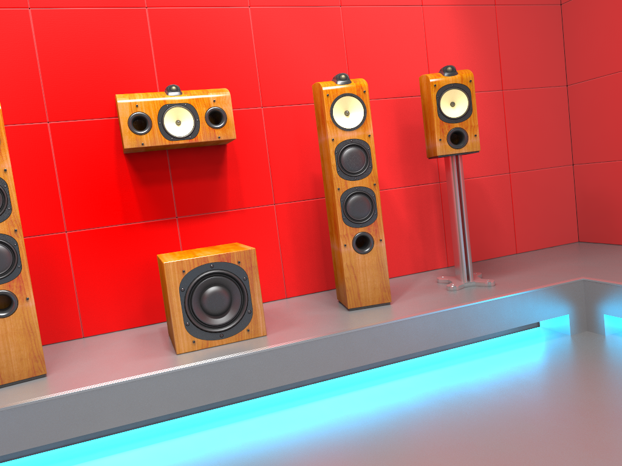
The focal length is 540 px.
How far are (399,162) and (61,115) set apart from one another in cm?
174

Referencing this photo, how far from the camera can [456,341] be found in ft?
7.45

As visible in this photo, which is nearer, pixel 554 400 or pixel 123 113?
pixel 554 400

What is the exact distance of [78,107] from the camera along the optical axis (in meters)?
2.46

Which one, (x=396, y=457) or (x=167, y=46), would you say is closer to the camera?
(x=396, y=457)

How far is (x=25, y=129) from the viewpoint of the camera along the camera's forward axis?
239 centimetres

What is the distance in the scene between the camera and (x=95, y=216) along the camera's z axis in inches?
98.6

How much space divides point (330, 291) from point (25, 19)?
1923 millimetres

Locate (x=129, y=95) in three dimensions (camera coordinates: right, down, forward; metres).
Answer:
(-0.79, -0.60, 2.35)

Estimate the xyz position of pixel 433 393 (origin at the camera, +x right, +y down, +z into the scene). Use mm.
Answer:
(460, 604, 2026)

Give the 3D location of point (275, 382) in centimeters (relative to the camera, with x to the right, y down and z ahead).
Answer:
(-13, 56, 201)

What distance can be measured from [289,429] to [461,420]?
0.58 meters

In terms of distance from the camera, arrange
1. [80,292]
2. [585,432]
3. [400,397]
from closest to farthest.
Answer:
[585,432] < [400,397] < [80,292]

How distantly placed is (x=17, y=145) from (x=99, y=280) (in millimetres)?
697

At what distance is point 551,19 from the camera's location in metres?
3.34

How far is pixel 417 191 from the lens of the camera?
10.1 ft

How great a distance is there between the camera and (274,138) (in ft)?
9.11

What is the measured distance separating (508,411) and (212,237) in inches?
61.6

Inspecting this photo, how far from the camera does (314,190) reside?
2.87 metres

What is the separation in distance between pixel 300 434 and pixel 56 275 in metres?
1.39

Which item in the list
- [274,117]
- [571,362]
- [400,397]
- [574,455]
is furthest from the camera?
[274,117]

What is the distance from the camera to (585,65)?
3252mm

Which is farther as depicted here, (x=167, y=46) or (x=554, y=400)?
(x=167, y=46)
